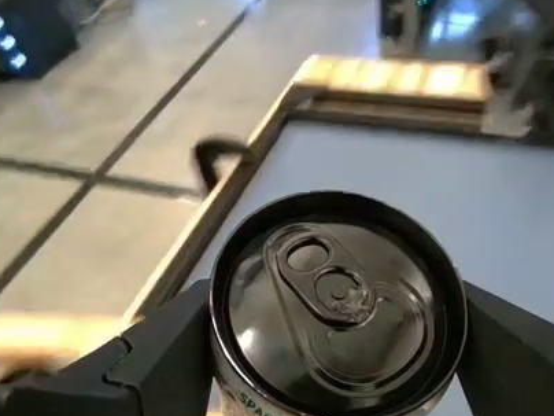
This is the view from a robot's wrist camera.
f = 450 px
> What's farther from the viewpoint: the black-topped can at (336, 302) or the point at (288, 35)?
The point at (288, 35)
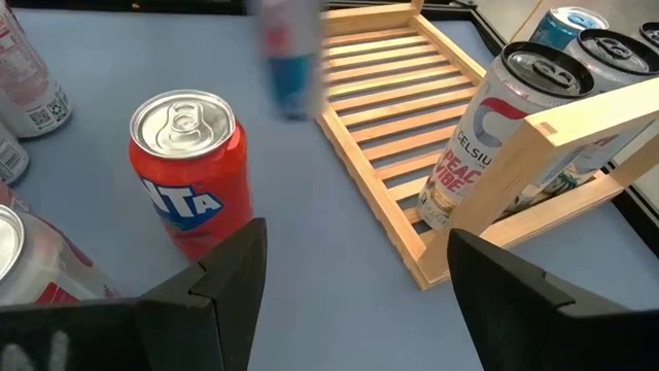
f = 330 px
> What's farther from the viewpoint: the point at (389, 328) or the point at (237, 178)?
The point at (389, 328)
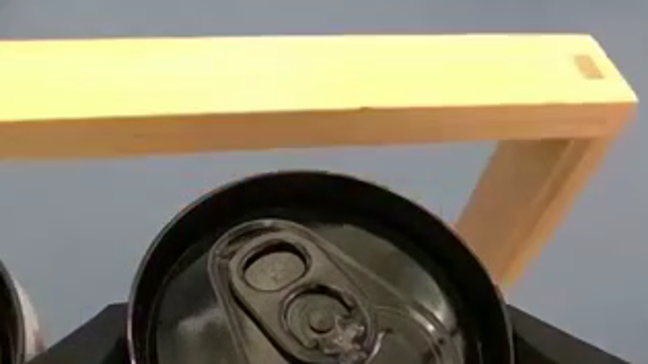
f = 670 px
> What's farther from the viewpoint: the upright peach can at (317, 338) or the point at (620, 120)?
The point at (620, 120)
